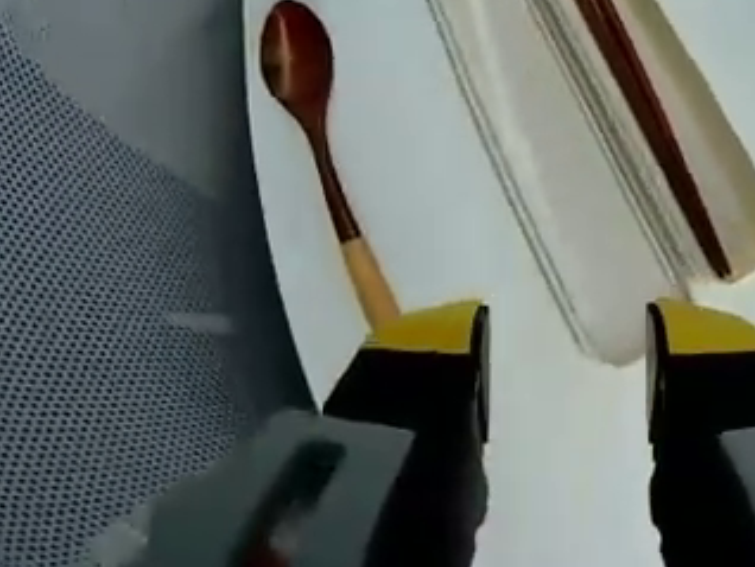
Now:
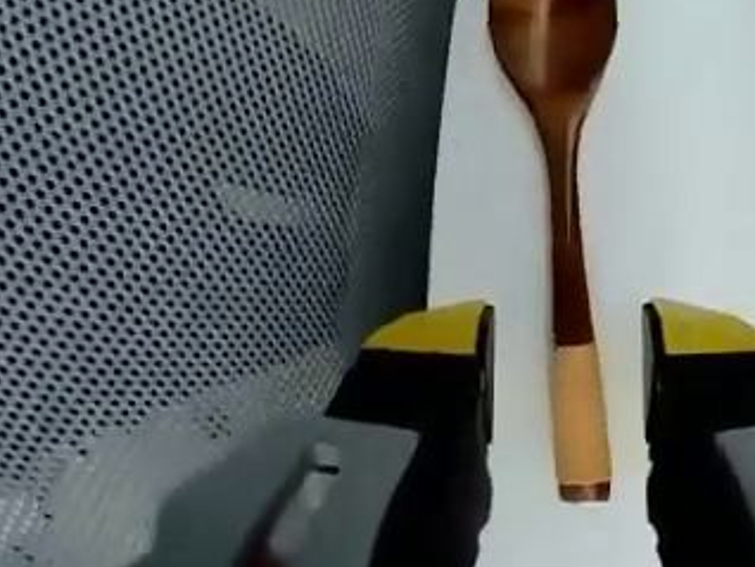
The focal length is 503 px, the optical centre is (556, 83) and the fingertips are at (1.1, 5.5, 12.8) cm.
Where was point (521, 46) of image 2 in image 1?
[280, 83]
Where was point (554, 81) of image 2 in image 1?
[300, 94]
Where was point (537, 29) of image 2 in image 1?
[285, 70]
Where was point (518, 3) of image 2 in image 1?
[275, 61]
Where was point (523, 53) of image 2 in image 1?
[281, 85]
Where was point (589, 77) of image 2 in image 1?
[323, 90]
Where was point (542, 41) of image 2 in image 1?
[288, 75]
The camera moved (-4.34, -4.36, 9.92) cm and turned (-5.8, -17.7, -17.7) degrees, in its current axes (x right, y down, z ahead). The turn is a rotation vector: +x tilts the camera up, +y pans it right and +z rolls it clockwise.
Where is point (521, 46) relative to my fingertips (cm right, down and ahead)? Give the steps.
In image 1: (280, 83)
Lens distortion: too large to triangulate
Depth ≈ 15.1 cm
Right of the camera = (x − centre x) × depth ÷ focal length = (521 − 556) × 15.1 ÷ 503 = -1.1 cm
Down from the camera = (y − centre y) × depth ÷ focal length = (46 − 83) × 15.1 ÷ 503 = -1.1 cm
From the fingertips = (right, down, depth) − fingertips = (-1.1, -1.1, 15.1) − (1.1, 5.5, 12.8) = (-2.2, -6.6, 2.3) cm
Between the fingers? no
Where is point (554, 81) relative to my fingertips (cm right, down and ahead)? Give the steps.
In image 1: (300, 94)
Lens distortion: too large to triangulate
Depth ≈ 14.9 cm
Right of the camera = (x − centre x) × depth ÷ focal length = (554 − 556) × 14.9 ÷ 503 = -0.1 cm
Down from the camera = (y − centre y) × depth ÷ focal length = (81 − 83) × 14.9 ÷ 503 = -0.1 cm
From the fingertips = (right, down, depth) − fingertips = (-0.1, -0.1, 14.9) − (1.1, 5.5, 12.8) = (-1.2, -5.6, 2.1) cm
Between the fingers? no
